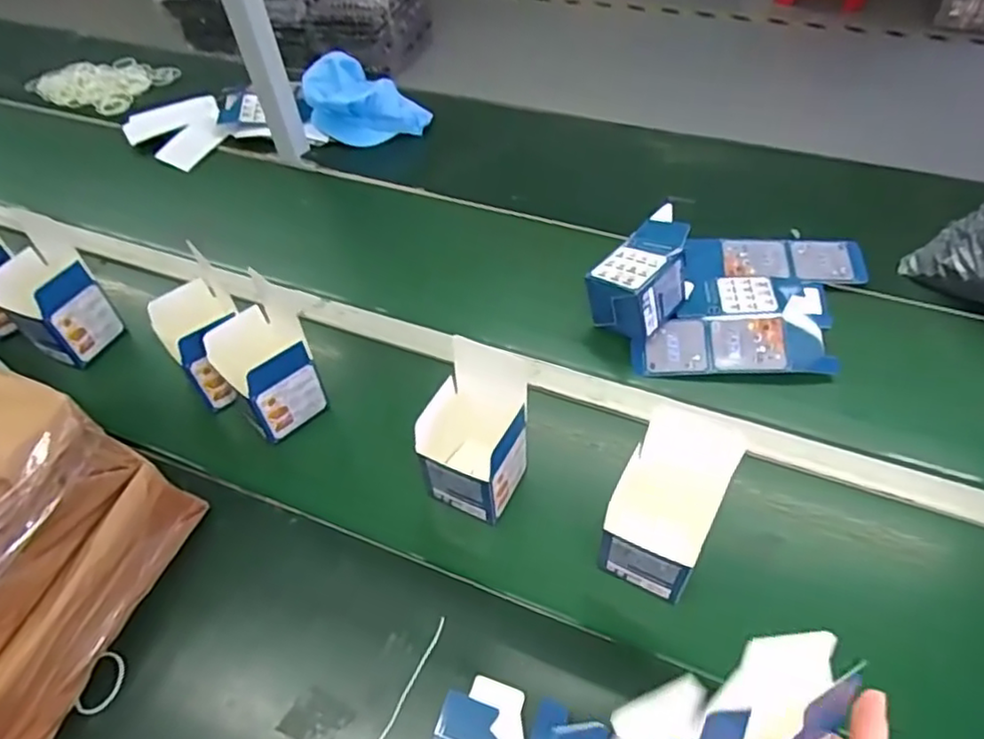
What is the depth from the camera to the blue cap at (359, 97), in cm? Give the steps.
Edges: (309, 68), (421, 135)
Actual span across the view ≈ 23.0 cm
Apparent span = √((421 - 309)² + (135 - 68)²) = 131 px
Focal length ≈ 640 px
Distance from the camera = focal length · actual span / apparent span = 640 · 23.0 / 131 = 112.4 cm
